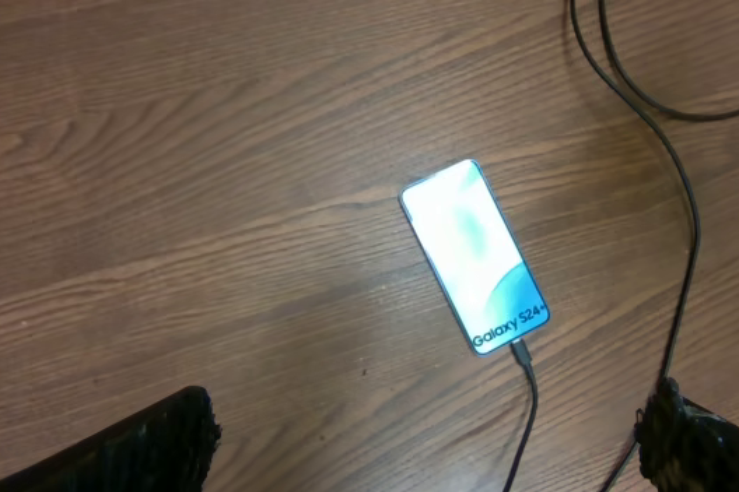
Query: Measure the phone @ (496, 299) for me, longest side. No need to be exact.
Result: 157 millimetres.
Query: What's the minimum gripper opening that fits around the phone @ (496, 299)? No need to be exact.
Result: 73 millimetres.
